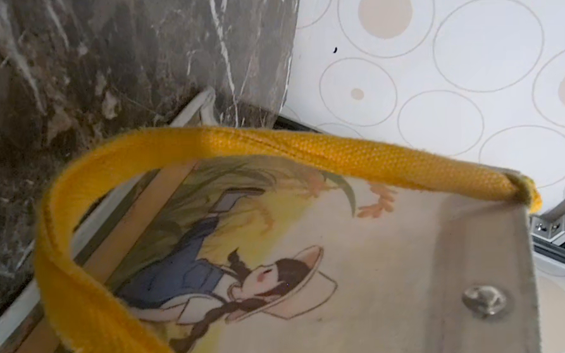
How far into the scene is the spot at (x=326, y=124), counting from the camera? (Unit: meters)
approx. 0.650 meters
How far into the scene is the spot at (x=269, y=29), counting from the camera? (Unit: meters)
approx. 0.428 meters
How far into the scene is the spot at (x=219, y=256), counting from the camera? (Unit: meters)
approx. 0.192 meters
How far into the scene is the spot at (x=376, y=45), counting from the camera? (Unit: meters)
approx. 0.533 meters
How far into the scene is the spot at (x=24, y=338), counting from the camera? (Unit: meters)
approx. 0.185 meters
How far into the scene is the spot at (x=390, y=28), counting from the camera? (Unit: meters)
approx. 0.513 meters
